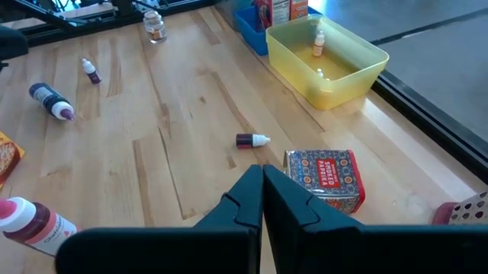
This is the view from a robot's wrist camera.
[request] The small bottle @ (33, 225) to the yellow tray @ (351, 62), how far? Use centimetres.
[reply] 50.1 cm
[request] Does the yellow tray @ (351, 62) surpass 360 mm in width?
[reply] No
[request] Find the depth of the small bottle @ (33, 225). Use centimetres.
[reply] 22.4 cm
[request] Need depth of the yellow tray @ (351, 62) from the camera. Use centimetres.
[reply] 45.0 cm
